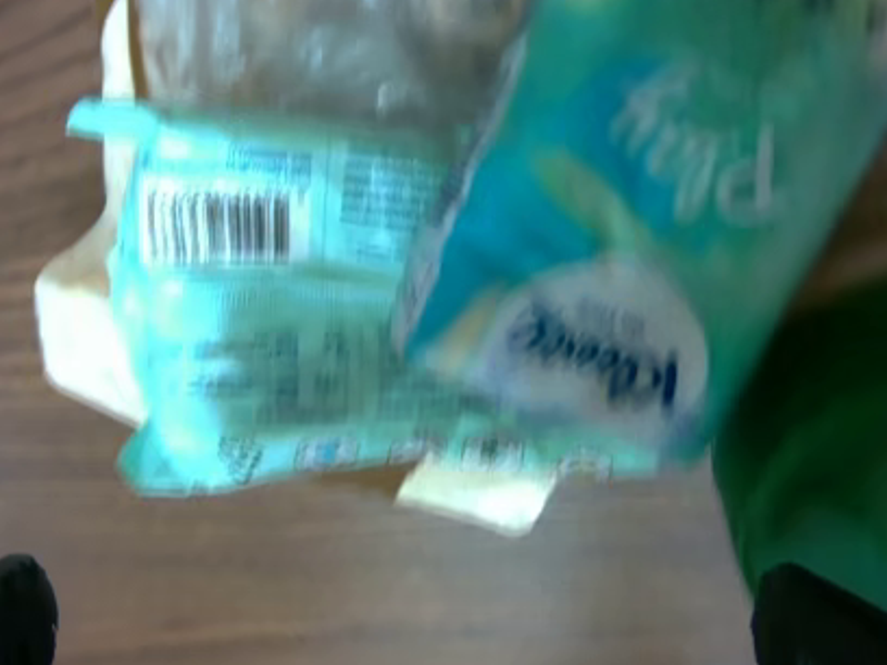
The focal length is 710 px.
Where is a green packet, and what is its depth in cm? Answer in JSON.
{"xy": [279, 203], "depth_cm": 12.1}
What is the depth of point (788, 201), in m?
0.094
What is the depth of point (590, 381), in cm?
10.7
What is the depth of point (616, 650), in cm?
24.4
